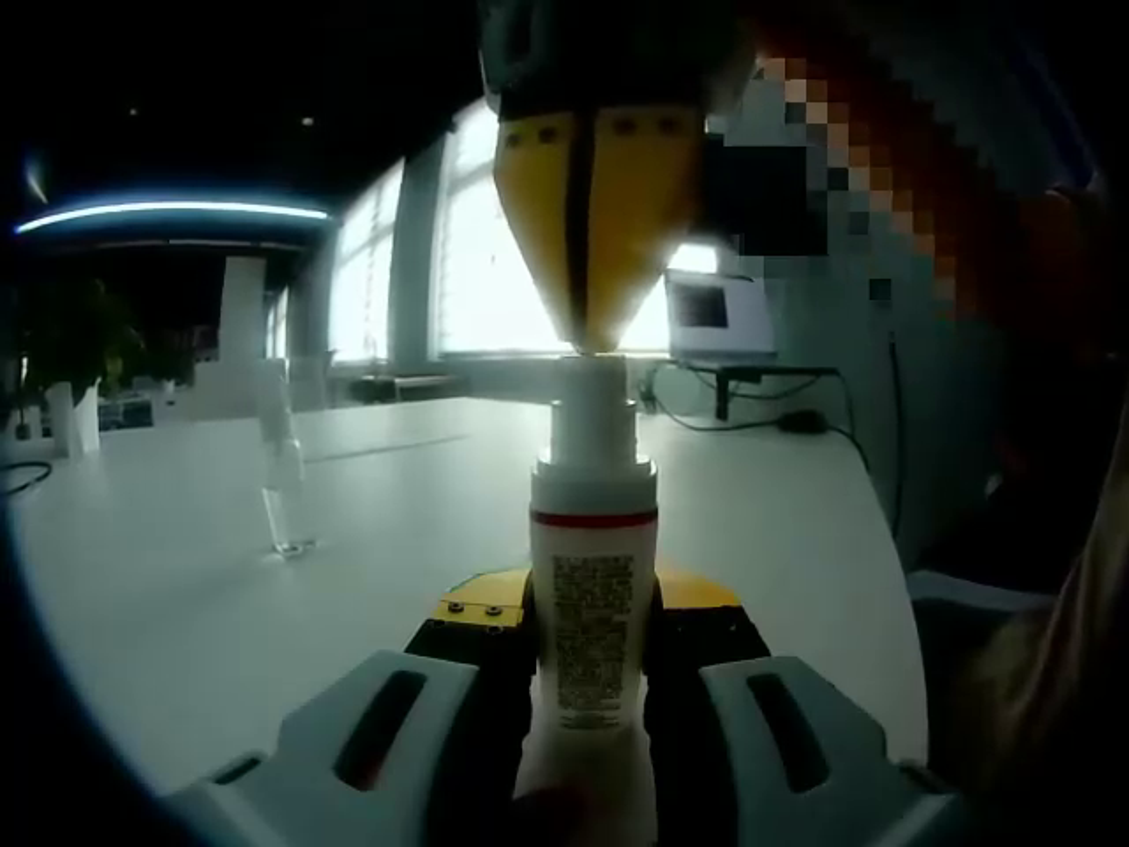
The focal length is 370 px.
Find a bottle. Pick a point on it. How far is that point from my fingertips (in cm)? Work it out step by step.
Where the fingertips would meet: at (568, 554), depth ≈ 12.4 cm
Bottle: at (593, 507), depth ≈ 7.4 cm
Forward = object depth - fingertip depth = 7.4 - 12.4 = -5.0 cm
Right of the fingertips ≈ 0.6 cm
Down from the fingertips ≈ -3.1 cm
Distance = √(forward² + right² + down²) = √((-5.0)² + 0.6² + (-3.1)²) = 5.9 cm
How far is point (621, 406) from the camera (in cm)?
7.7
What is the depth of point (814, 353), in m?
0.956
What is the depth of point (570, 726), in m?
0.077
